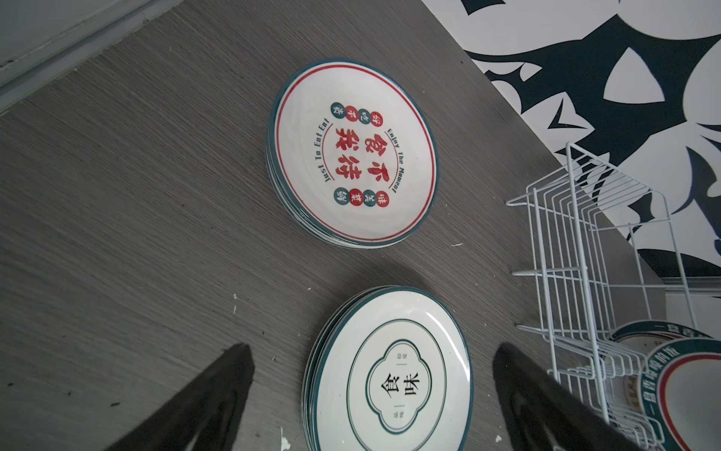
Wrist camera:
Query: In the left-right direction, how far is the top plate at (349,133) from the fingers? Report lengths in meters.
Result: Left by 0.020 m.
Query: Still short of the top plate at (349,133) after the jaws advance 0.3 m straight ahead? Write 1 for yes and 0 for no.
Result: 0
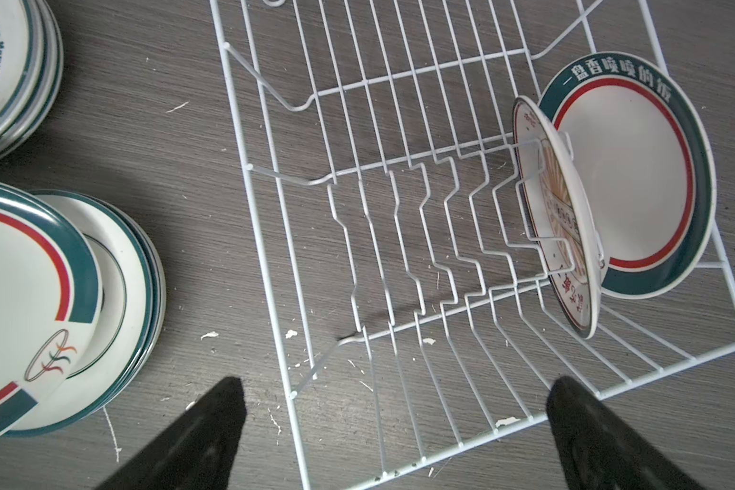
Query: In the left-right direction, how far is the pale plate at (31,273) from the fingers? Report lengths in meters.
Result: Left by 0.292 m.
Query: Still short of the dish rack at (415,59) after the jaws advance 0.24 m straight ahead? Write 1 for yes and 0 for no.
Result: 1
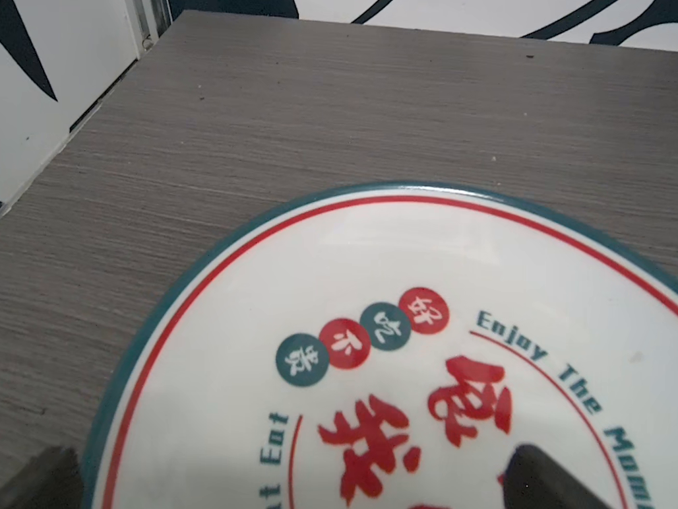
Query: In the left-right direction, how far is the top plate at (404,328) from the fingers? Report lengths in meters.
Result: Right by 0.043 m.
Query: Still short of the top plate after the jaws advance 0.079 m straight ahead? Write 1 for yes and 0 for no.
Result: 0
